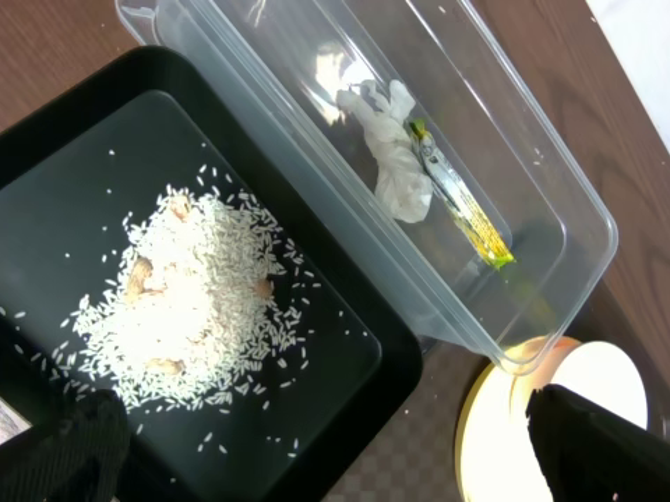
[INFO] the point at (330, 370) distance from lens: 32.4 centimeters
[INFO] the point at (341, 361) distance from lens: 32.8 centimeters
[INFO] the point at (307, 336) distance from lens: 31.9 centimeters
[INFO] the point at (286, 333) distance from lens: 31.2 centimeters
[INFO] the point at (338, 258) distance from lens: 31.1 centimeters
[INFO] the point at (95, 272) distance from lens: 26.6 centimeters
